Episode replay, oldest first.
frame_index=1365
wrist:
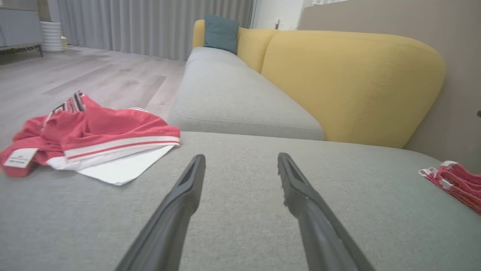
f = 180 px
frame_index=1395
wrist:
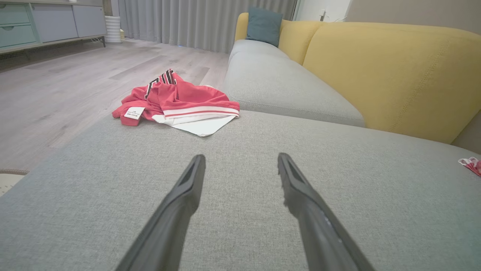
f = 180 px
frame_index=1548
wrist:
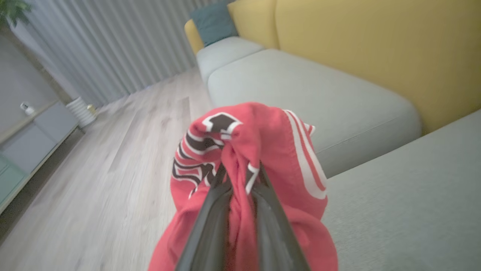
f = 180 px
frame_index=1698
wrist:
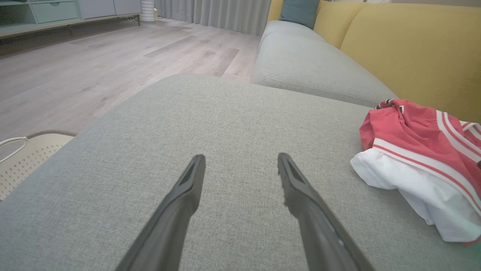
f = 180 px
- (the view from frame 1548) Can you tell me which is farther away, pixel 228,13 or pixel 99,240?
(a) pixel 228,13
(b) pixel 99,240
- (a)
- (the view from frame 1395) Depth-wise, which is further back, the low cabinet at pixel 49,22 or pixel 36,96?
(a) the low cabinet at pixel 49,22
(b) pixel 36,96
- (a)
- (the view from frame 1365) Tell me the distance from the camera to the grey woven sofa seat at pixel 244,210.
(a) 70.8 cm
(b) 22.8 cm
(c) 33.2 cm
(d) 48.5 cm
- (b)
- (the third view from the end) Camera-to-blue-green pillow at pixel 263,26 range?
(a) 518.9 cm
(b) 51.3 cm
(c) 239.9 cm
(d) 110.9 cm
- (c)
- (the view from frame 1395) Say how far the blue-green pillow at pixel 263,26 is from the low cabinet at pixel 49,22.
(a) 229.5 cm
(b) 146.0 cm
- (a)
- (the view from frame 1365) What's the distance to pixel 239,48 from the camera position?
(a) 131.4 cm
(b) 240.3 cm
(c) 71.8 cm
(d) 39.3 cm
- (b)
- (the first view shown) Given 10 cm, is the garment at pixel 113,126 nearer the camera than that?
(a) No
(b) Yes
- (a)
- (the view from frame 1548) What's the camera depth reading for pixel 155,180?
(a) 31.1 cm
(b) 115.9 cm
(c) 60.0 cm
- (b)
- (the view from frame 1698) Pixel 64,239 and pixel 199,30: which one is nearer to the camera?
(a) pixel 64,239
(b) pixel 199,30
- (a)
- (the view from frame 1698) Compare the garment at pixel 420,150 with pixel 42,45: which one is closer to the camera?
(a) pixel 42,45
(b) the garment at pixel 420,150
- (b)
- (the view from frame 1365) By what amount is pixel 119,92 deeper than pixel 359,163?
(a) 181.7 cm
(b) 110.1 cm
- (b)
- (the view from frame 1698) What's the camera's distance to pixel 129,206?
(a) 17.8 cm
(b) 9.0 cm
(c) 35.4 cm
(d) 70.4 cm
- (a)
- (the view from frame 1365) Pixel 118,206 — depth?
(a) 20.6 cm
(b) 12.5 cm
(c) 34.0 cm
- (a)
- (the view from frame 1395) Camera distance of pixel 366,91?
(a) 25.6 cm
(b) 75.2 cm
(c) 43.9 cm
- (b)
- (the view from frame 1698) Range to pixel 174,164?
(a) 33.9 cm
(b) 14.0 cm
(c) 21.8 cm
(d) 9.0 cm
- (c)
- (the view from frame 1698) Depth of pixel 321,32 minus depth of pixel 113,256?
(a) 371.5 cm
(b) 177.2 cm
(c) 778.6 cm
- (b)
